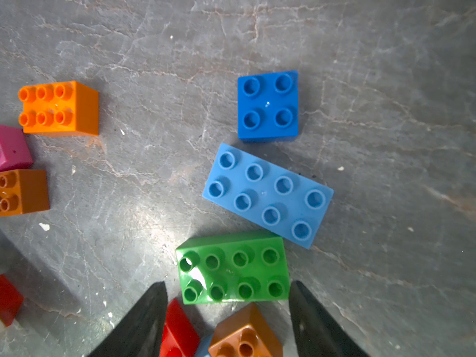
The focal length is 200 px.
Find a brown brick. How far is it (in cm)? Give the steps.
Pixel: (17, 191)
Edges: (13, 170), (18, 215)
Apparent size = sqrt((18 - 13)^2 + (215 - 170)^2) = 45 px
Physical size ≈ 3.2 cm
Depth = focal length * physical size / apparent size = 200 * 3.2 / 45 = 14.2 cm
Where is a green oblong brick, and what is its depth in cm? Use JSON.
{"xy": [234, 269], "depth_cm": 11.1}
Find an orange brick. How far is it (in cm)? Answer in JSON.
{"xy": [59, 108], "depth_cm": 13.8}
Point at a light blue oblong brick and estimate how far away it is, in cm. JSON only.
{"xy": [268, 195], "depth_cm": 10.5}
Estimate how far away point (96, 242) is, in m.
0.157
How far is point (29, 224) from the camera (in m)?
0.172
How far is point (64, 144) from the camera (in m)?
0.162
